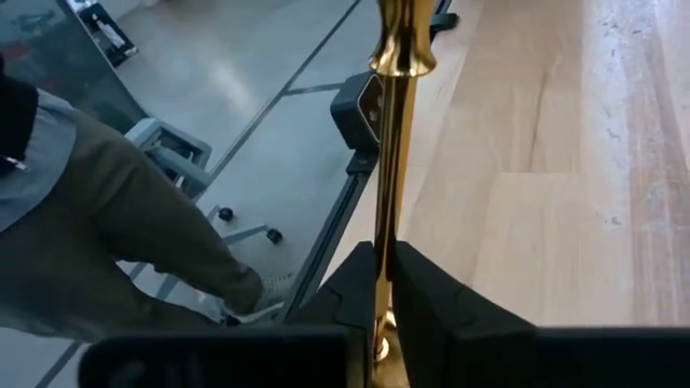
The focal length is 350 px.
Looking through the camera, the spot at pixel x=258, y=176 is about 1901 millimeters away.
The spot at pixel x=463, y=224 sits 214 millimeters from the camera.
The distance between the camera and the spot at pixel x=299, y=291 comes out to 229 millimeters.
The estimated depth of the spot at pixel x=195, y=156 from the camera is 1197 millimeters.
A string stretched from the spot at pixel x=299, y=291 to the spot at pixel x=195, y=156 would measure 1102 millimeters.
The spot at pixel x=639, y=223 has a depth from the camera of 174 millimeters.
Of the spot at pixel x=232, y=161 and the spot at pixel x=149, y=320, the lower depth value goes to the spot at pixel x=149, y=320.
